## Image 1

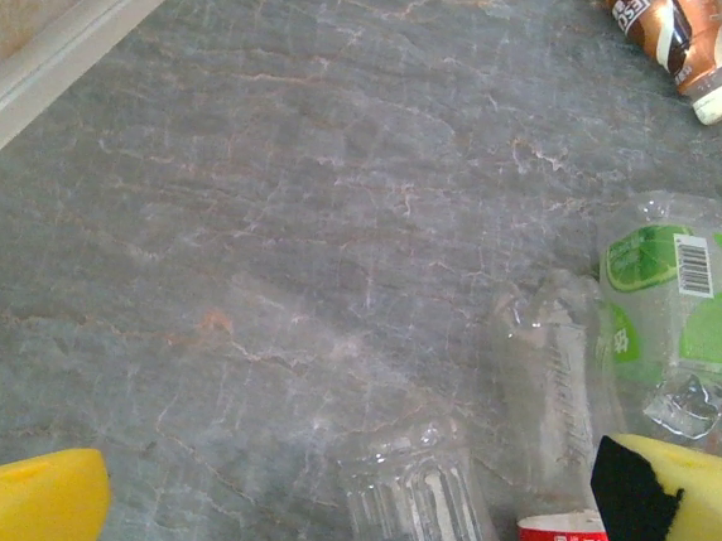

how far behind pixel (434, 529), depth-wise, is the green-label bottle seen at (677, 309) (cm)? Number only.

5.4

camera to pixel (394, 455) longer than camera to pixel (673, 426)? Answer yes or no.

No.

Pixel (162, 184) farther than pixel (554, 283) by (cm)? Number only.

4.5

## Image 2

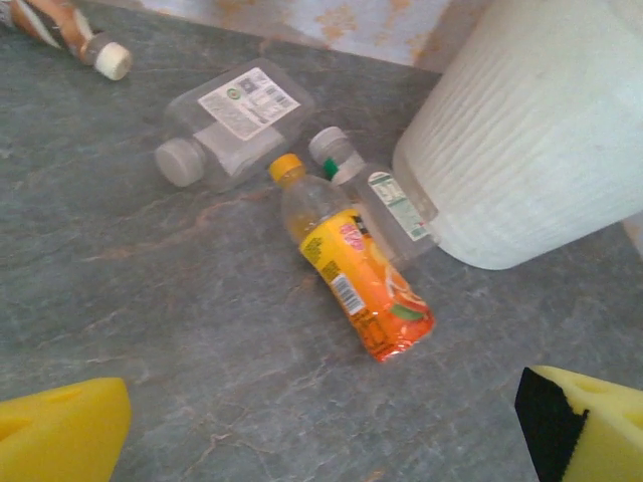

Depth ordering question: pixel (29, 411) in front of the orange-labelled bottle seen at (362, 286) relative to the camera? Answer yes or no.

Yes.

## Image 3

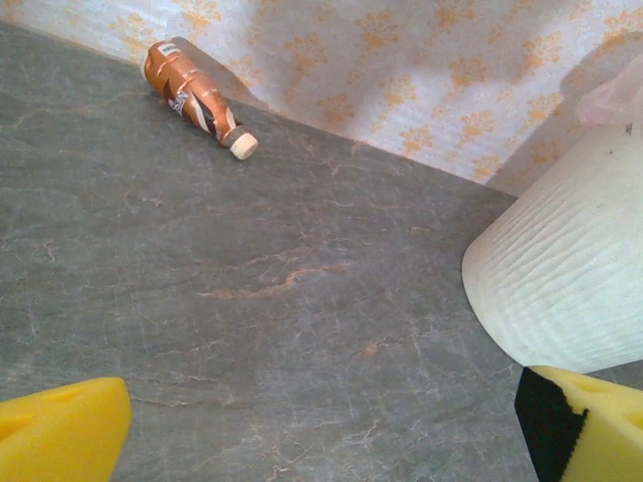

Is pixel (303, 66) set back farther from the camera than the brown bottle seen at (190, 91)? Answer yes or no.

Yes.

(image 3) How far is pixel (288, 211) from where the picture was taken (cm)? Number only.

48.3

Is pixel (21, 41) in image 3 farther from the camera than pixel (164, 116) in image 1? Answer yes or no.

Yes.

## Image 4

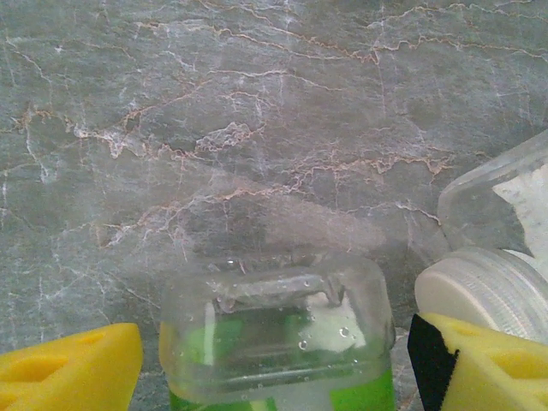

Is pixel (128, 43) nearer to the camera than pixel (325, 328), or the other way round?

pixel (325, 328)

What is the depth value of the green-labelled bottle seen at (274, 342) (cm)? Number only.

6.9

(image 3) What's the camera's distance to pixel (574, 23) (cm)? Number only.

49.2

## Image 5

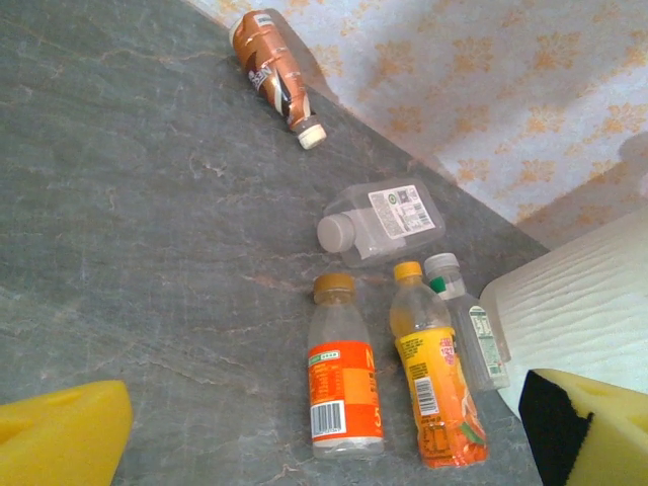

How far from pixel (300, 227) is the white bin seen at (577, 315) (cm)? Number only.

31.0

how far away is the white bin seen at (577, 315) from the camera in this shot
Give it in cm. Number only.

41.7

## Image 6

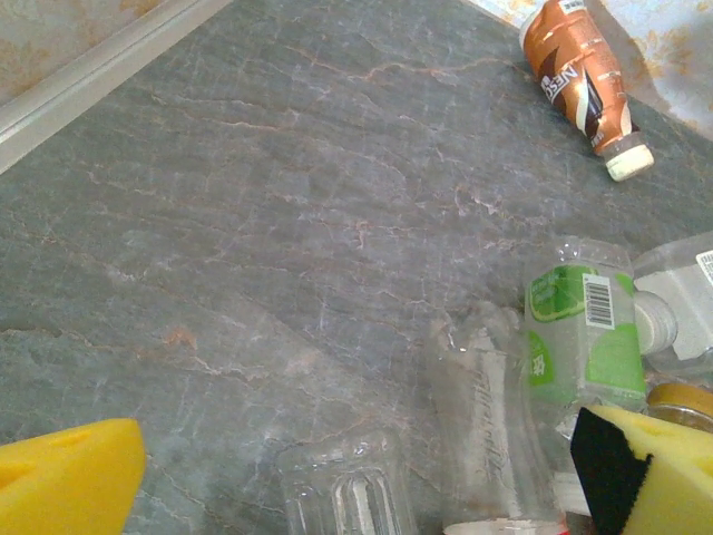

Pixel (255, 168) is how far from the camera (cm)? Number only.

32.8

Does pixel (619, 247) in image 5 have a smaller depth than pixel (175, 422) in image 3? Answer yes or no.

No.

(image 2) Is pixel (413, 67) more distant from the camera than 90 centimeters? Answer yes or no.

No.

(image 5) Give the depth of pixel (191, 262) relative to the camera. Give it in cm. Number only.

35.5

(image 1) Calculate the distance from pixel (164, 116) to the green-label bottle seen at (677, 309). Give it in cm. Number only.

31.4

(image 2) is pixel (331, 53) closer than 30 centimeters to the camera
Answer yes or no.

No.

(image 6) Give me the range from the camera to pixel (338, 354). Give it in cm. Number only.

28.0

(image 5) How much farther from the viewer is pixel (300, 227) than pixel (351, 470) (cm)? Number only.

8.7

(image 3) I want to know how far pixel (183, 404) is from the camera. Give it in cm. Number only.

31.9

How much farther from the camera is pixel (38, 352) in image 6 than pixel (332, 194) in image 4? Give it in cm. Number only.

12.2

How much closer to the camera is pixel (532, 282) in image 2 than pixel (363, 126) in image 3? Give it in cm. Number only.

13.1

